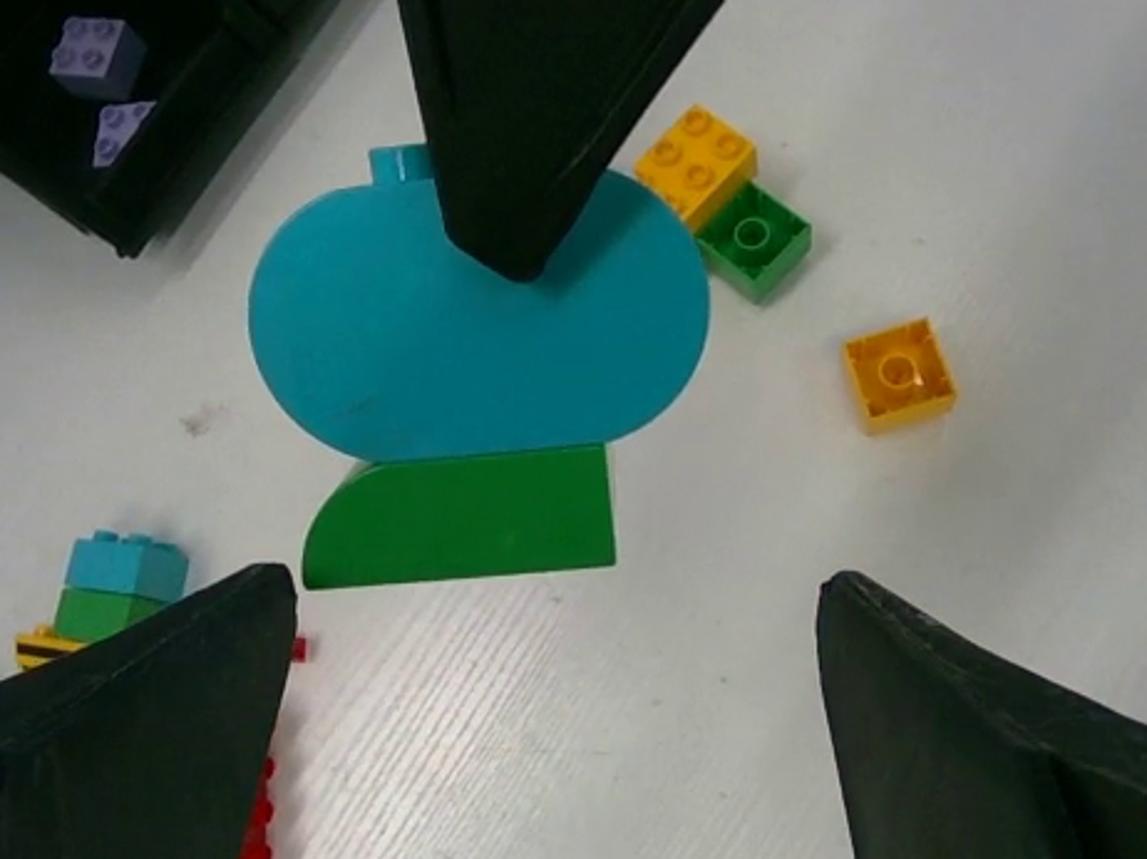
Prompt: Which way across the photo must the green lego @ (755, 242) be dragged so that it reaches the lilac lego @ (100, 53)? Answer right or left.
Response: left

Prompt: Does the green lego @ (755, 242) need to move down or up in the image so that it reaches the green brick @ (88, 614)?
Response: down

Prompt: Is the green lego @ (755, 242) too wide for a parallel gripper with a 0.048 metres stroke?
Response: Nope.

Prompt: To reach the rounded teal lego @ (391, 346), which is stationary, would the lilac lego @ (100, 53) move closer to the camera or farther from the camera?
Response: closer

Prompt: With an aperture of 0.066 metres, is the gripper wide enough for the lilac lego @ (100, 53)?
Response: Yep.

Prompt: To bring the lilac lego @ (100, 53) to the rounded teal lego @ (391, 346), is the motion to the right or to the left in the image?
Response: right

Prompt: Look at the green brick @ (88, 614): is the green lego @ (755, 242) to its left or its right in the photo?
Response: right

